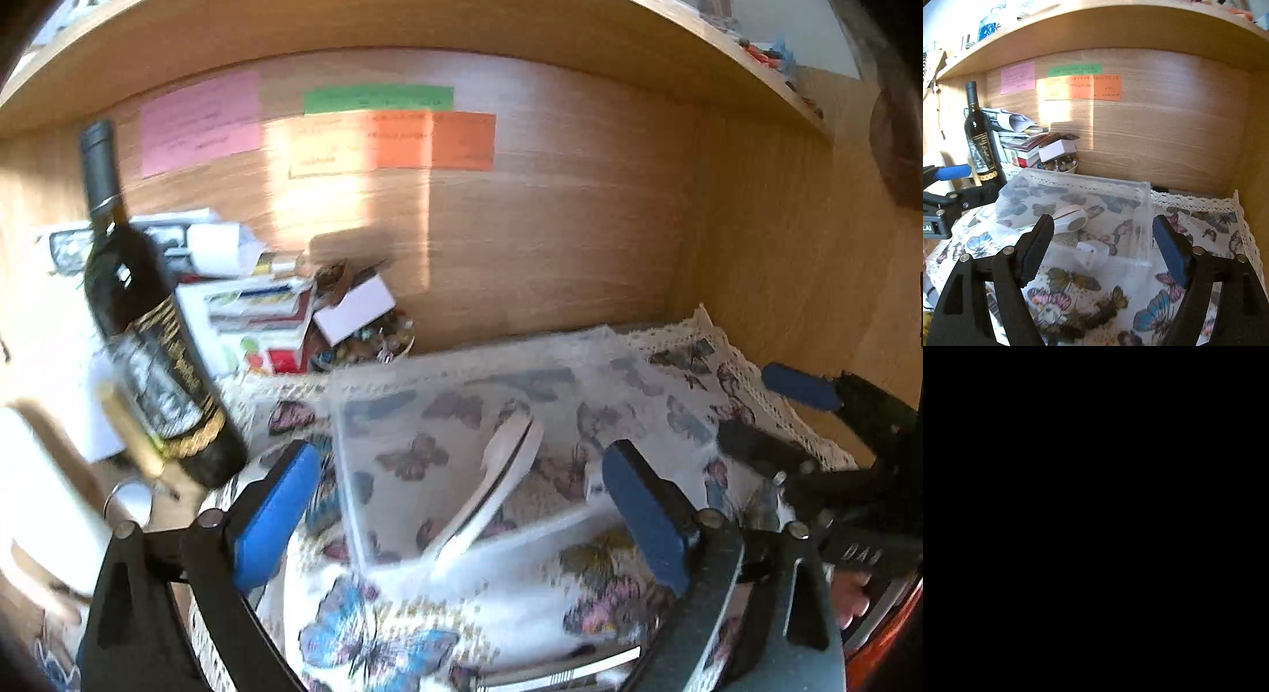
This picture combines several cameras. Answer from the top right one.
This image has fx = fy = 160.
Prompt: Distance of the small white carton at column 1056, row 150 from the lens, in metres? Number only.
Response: 0.378

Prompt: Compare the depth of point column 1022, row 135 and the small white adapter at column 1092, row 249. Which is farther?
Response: point column 1022, row 135

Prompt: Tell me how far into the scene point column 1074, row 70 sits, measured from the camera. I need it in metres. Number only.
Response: 0.338

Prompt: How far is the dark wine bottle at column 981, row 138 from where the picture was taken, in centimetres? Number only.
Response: 29.8

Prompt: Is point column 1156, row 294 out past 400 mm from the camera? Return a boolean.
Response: false

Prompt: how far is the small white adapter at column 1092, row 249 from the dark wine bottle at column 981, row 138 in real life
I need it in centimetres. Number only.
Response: 32.5

